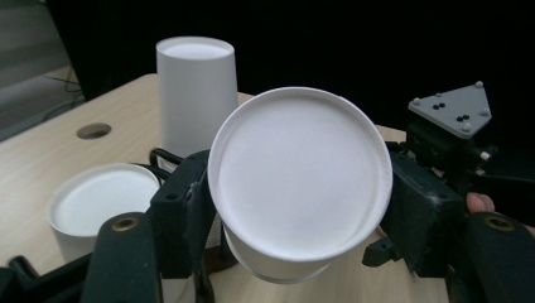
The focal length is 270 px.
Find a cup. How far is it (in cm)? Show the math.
Position in the image: (300, 173)
Edges: (221, 217), (381, 137)
Size in pixels = √((381 − 221)² + (217 − 137)²) = 179 px
Real size ≈ 5.4 cm
Depth = focal length × real size ÷ size in pixels = 270 × 5.4 ÷ 179 = 8.1 cm
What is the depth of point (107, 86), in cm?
136.9
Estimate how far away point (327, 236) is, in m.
0.077
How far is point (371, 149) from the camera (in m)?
0.085
